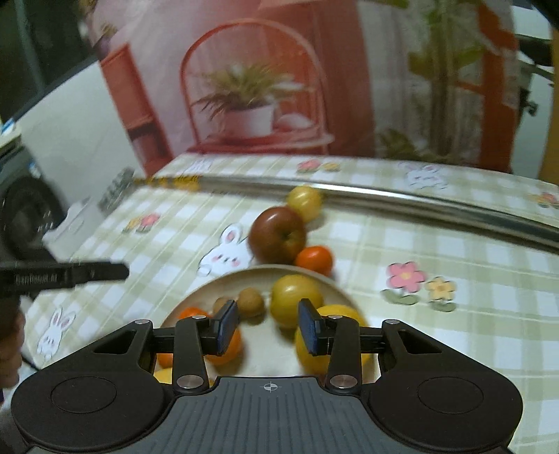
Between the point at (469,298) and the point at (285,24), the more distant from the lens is the point at (285,24).
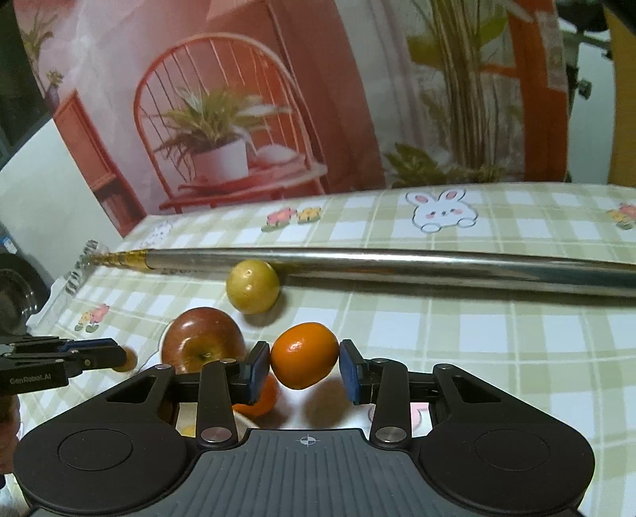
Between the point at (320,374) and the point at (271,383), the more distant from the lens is the point at (271,383).
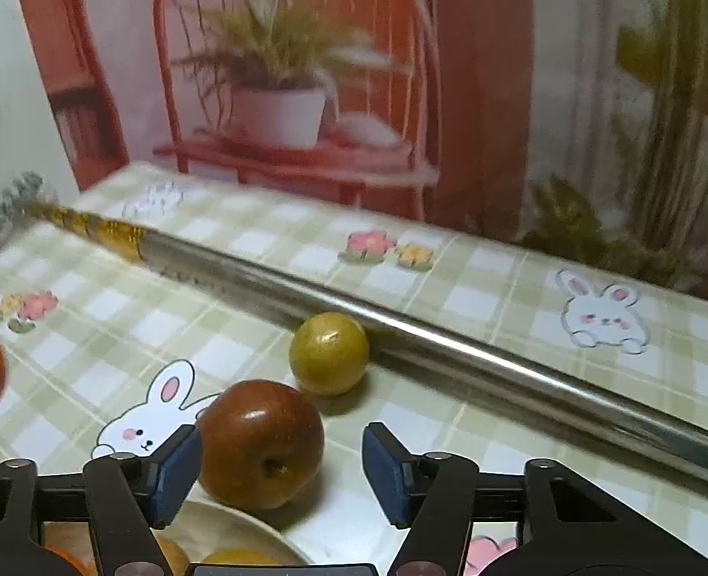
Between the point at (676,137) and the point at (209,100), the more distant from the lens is the point at (209,100).
